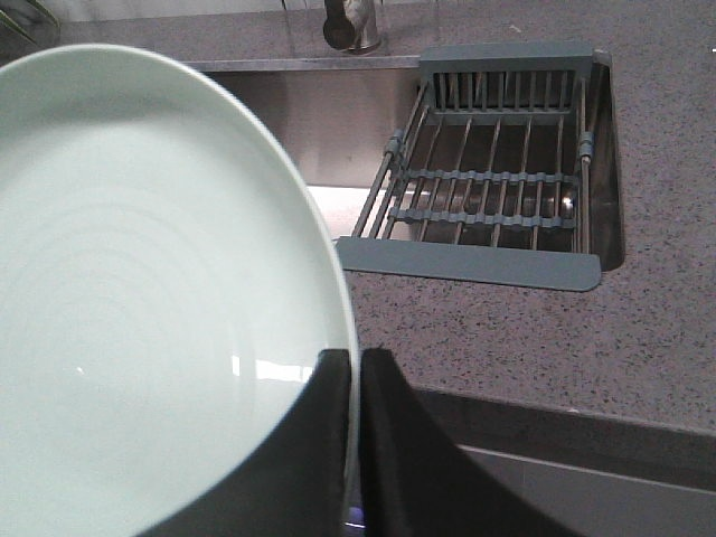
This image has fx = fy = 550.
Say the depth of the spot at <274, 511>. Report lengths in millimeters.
61
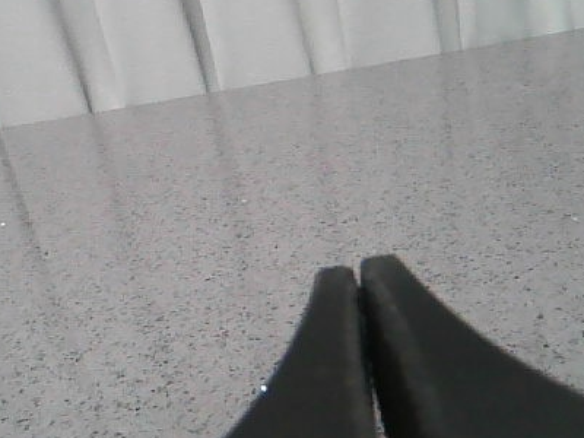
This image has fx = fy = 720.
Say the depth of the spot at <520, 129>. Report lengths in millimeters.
528
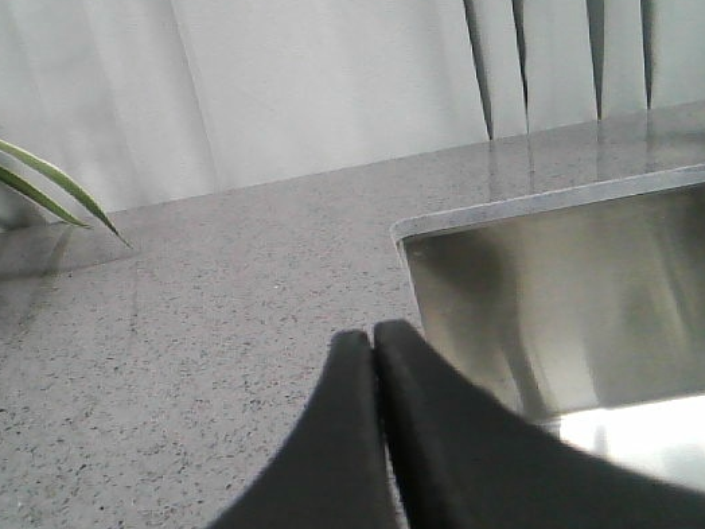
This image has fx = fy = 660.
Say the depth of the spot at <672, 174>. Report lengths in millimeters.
532
